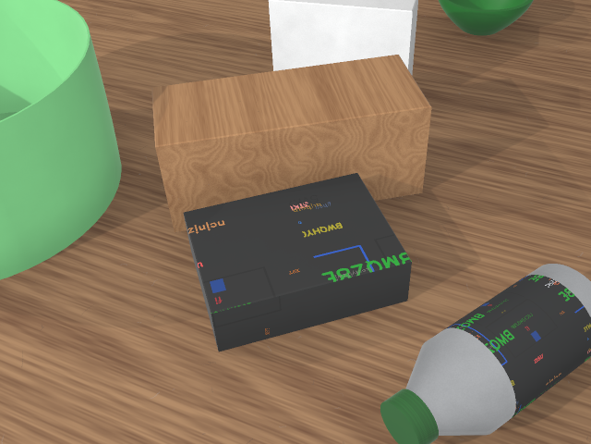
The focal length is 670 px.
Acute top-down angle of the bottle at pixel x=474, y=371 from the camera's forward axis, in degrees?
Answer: About 57 deg
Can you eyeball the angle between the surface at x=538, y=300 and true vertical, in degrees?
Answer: About 87 deg
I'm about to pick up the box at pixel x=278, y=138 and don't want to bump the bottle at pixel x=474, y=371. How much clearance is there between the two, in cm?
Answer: About 13 cm
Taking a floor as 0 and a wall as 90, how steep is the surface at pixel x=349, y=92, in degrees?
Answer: About 0 deg
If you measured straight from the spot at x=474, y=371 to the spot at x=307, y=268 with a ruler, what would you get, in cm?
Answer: About 12 cm
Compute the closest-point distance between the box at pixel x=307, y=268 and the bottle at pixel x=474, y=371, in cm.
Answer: About 5 cm
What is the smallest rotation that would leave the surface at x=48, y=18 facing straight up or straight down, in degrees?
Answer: About 90 deg
